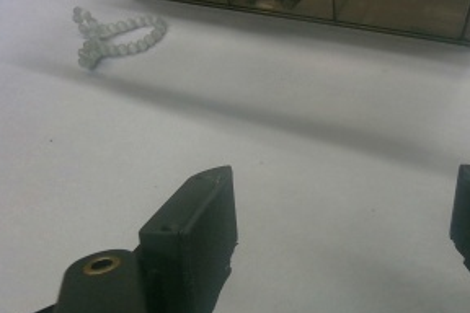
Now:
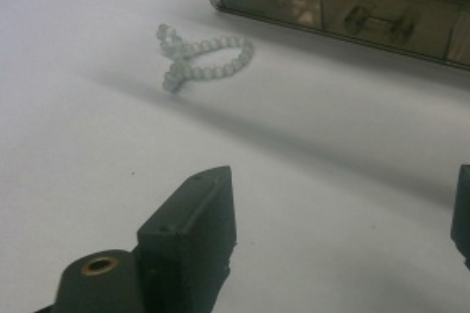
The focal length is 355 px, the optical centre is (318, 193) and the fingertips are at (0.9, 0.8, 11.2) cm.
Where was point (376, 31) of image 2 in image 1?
out of view
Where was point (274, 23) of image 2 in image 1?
[186, 2]
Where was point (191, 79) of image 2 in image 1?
[108, 56]
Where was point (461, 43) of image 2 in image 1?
[344, 4]
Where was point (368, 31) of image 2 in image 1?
[263, 0]
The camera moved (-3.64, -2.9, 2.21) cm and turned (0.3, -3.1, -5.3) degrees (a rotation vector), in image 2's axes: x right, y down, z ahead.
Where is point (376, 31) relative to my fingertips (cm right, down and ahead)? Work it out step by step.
Match in image 1: out of view, so can't triangulate
Estimated depth ≈ 19.2 cm
Right of the camera = (x - centre x) · depth / focal length = (376 - 318) · 19.2 / 355 = 3.1 cm
Down from the camera = (y - centre y) · depth / focal length = (31 - 193) · 19.2 / 355 = -8.8 cm
From the fingertips = (right, down, depth) - fingertips = (3.1, -8.8, 19.2) - (0.9, 0.8, 11.2) = (2.2, -9.6, 8.0) cm
Would the fingertips close on that exact spot? no
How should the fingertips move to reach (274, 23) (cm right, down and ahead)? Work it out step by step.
Match in image 1: (186, 2)
Lens distortion: small
With the camera's turn undone = (186, 2) rotated by (-0.3, 3.1, 5.3) degrees = (225, -3)
Parallax in x = 225 - 274 = -49 px
Pixels from centre = 225 - 318 = -93 px
Depth = (focal length · move right - pixels from centre · move ahead) / parallax = (355 · (-3.64) - (-93) · 2.21) / (-49) = (-1292.2 - (-205.53)) / (-49) = -1086.67 / (-49) = 22.2 cm
Right of the camera = (x - centre x) · depth / focal length = (274 - 318) · 22.2 / 355 = -2.8 cm
Down from the camera = (y - centre y) · depth / focal length = (23 - 193) · 22.2 / 355 = -10.6 cm
From the fingertips = (right, down, depth) - fingertips = (-2.8, -10.6, 22.2) - (0.9, 0.8, 11.2) = (-3.7, -11.4, 11.0) cm
Would the fingertips close on that exact spot? no
